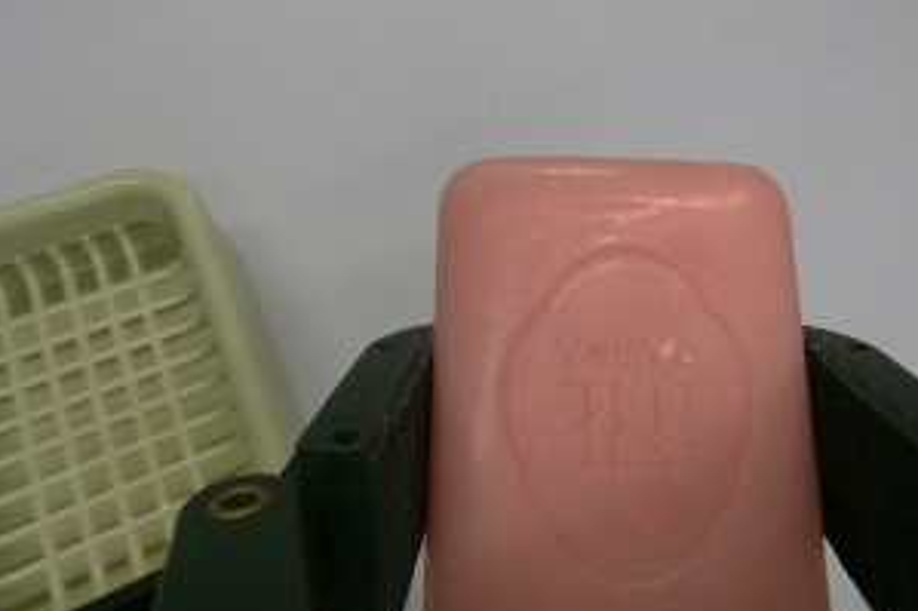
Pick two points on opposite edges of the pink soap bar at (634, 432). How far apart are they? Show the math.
Actual span: about 4.8 cm
Endpoints: (434, 432), (809, 432)
Span in pixels = 809 - 434 = 375 px
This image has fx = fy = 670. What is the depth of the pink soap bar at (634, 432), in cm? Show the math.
Distance = focal length * actual span / span in pixels = 670 * 4.8 / 375 = 8.6 cm
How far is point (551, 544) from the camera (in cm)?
7.9
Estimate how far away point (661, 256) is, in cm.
8.7
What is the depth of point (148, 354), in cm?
18.1
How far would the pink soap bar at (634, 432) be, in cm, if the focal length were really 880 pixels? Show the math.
Distance = focal length * actual span / span in pixels = 880 * 4.8 / 375 = 11.3 cm
